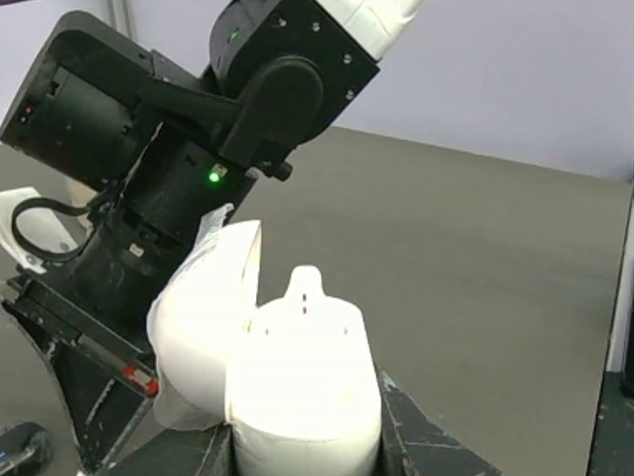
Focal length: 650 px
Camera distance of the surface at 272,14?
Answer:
11.3in.
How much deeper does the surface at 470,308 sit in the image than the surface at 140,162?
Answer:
8.8in.
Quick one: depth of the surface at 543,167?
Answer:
29.8in.
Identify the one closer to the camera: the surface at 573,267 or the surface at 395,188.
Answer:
The surface at 573,267.
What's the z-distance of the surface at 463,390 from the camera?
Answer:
18.1in.
